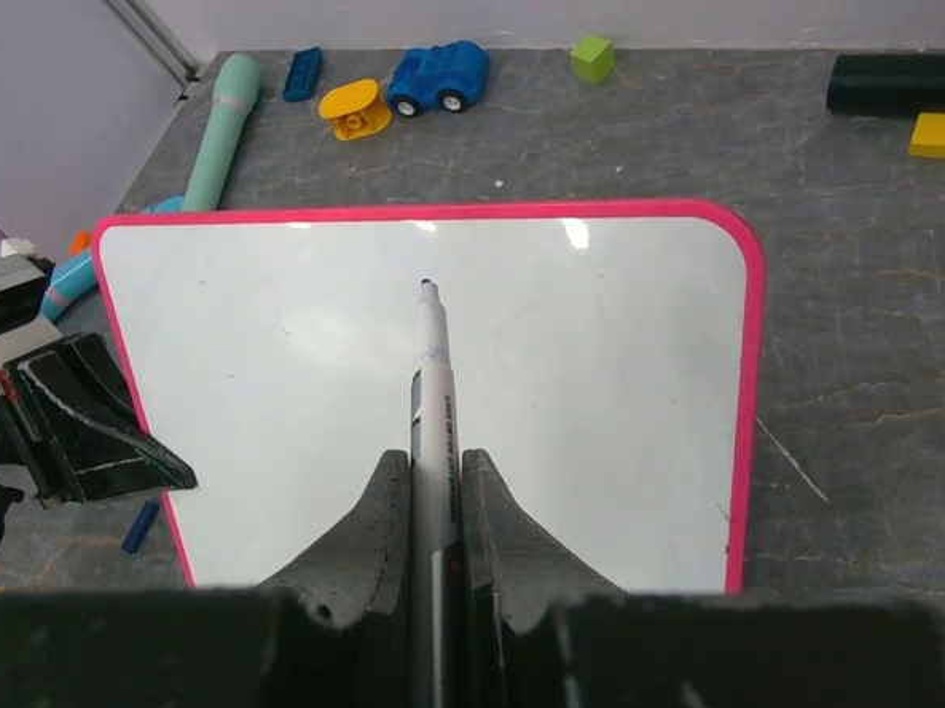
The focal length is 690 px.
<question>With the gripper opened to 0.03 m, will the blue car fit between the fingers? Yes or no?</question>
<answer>No</answer>
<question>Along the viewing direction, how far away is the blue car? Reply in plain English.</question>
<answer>0.608 m from the camera.</answer>
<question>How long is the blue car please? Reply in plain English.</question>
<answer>I make the blue car about 0.093 m.</answer>
